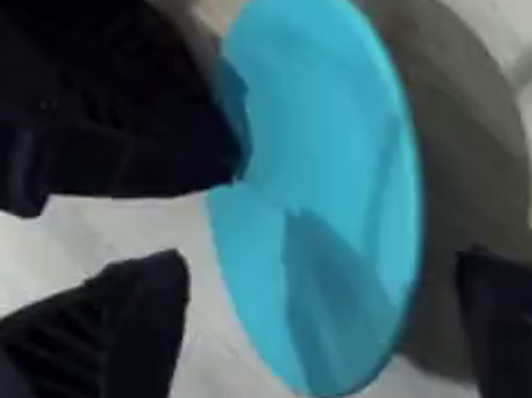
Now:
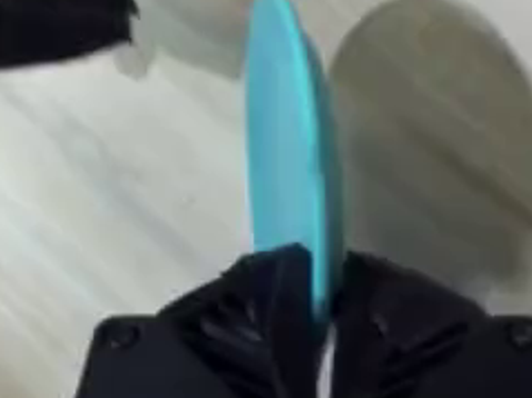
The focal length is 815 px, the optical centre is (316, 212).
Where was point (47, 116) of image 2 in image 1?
hidden
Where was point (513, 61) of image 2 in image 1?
[518, 160]
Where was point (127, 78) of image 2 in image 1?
hidden
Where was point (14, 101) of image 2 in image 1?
out of view
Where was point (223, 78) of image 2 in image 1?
hidden
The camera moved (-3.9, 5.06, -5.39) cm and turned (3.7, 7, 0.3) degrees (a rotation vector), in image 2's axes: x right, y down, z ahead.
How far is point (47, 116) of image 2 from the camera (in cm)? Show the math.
Same point in image 1: hidden, so can't triangulate
Estimated depth ≈ 37.8 cm
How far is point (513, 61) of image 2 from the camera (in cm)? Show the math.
Same point in image 1: (518, 160)
Lens distortion: small
Without the rotation = (518, 160) rotated by (-3.7, -7, -0.3) degrees = (414, 213)
Parallax in y = 213 - 61 = 152 px
Pixels from centre = 213 - 212 = 1 px
Depth = (focal length * move down - pixels from centre * move ahead) / parallax = (815 * 5.06 - 1 * (-5.39)) / 152 = (4123.9 - (-5.39)) / 152 = 4129.29 / 152 = 27.2 cm
